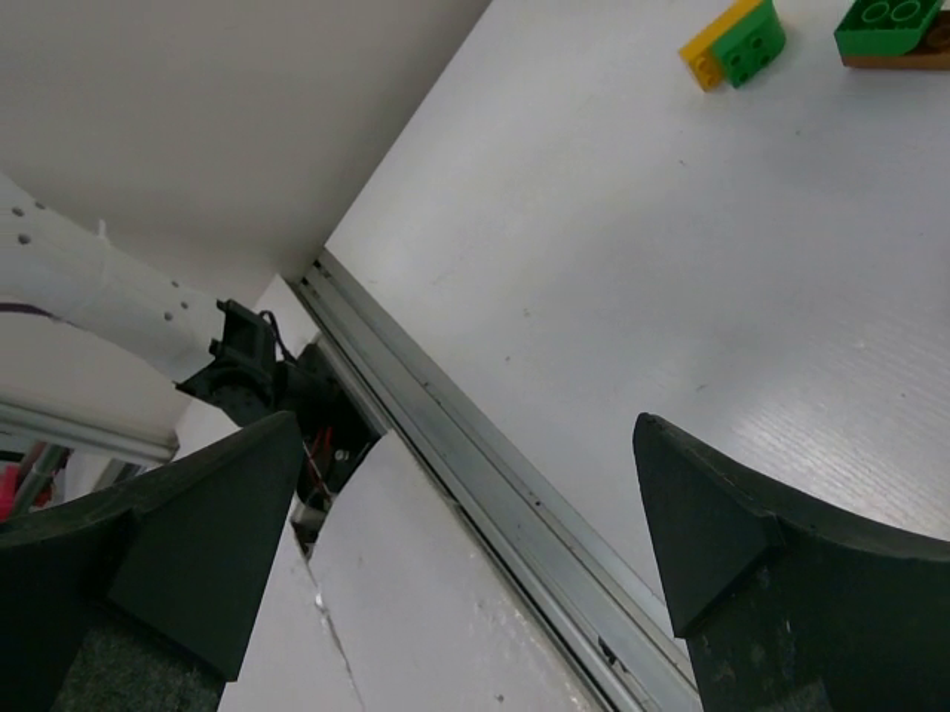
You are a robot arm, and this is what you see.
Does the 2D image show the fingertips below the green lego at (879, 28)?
yes
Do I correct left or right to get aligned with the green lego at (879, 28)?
right
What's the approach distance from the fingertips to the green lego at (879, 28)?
approximately 27.8 cm
